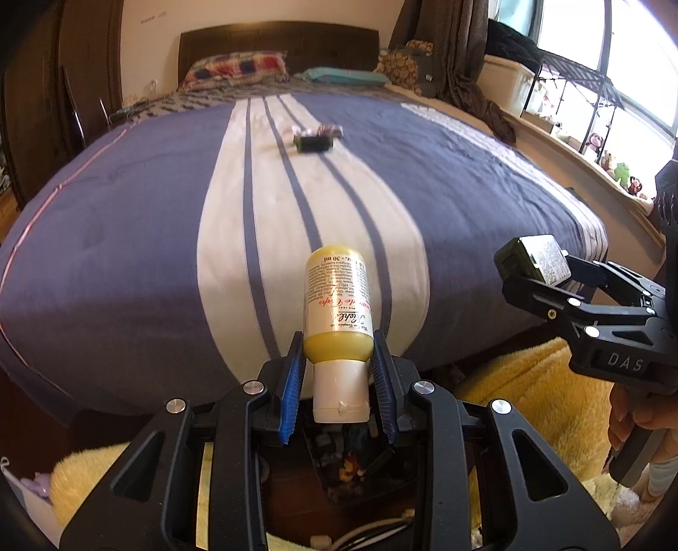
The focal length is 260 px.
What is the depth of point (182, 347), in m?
0.189
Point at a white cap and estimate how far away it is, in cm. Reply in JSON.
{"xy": [340, 381], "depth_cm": 9.4}
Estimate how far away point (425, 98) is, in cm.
125.5
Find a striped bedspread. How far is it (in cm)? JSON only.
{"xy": [154, 268], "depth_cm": 18.1}
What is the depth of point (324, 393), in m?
0.094
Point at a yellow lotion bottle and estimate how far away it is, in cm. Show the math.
Pixel: (337, 314)
Opposite edges: (304, 334), (372, 334)
Apparent span = 372 − 304 = 68 px
Actual span ≈ 2.8 cm
Distance = focal length × actual span / apparent span = 260 × 2.8 / 68 = 10.7 cm
